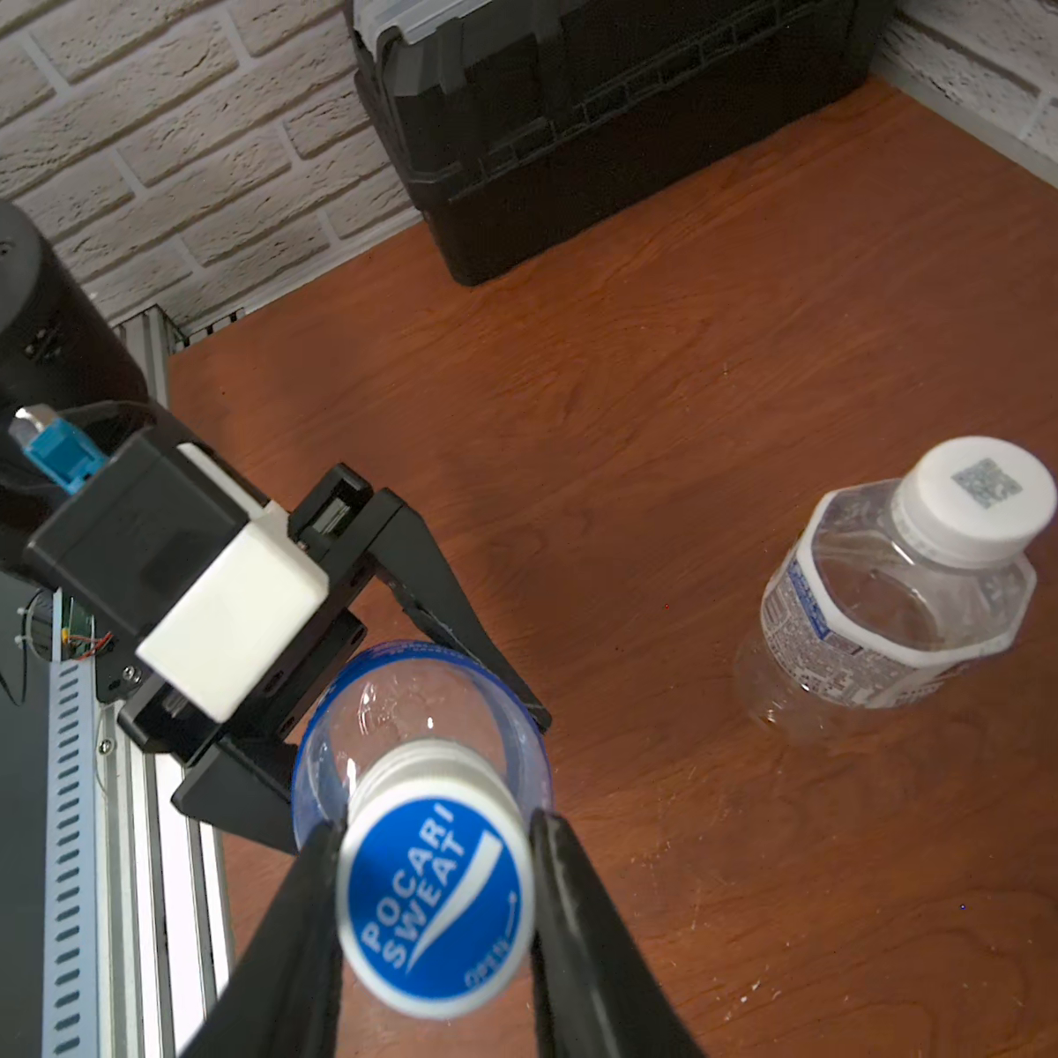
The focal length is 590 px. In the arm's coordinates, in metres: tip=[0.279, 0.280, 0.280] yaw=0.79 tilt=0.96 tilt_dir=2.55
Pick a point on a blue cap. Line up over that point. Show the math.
Blue cap: at (435, 901)
Spot straight below the gripper: (445, 858)
Offset right in the picture ≈ 0.002 m
Offset up in the picture ≈ -0.005 m
Picture right, in the arm's axes = (cos(yaw), sin(yaw)) = (cos(0.79), sin(0.79)) = (0.704, 0.710)
Picture up, in the arm's axes = (-sin(yaw), cos(yaw)) = (-0.710, 0.704)
Move = offset right × picture right + offset up × picture up = 0.002 × (0.704, 0.710) + (-0.005) × (-0.710, 0.704) = (0.005, -0.002) m
New position = tip + move = (0.279, 0.280) + (0.005, -0.002) = (0.284, 0.278) m
Distance to move = √(0.005² + (-0.002)²) = 0.005 m
Lined up already (within 0.02 m)? 0.005 < 0.02, so yes
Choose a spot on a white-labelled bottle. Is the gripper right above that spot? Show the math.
White-labelled bottle: at (895, 599)
Spot straight below the gripper: (445, 858)
Offset right in the picture ≈ 0.116 m
Offset up in the picture ≈ 0.066 m
Picture right, in the arm's axes = (cos(yaw), sin(yaw)) = (cos(0.79), sin(0.79)) = (0.704, 0.710)
Picture up, in the arm's axes = (-sin(yaw), cos(yaw)) = (-0.710, 0.704)
Move = offset right × picture right + offset up × picture up = 0.116 × (0.704, 0.710) + 0.066 × (-0.710, 0.704) = (0.035, 0.129) m
New position = tip + move = (0.279, 0.280) + (0.035, 0.129) = (0.314, 0.409) m
Distance to move = √(0.035² + 0.129²) = 0.134 m
Lined up (within 0.02 m)? 0.134 ≥ 0.02, so no
